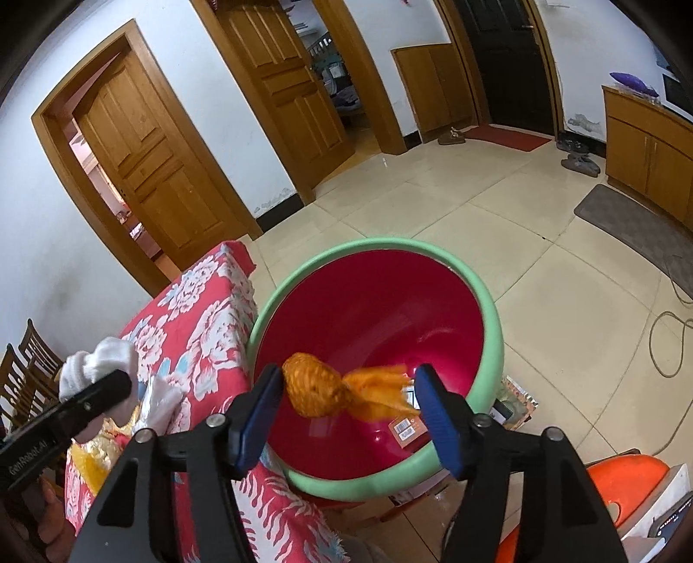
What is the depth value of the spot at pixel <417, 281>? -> approx. 28 centimetres
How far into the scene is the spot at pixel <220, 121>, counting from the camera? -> approx. 124 centimetres
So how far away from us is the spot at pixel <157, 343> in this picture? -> approx. 31 centimetres
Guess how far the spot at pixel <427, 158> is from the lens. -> approx. 168 centimetres
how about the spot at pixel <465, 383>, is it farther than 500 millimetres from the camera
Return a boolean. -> false
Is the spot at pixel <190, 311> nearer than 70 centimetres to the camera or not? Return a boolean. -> true
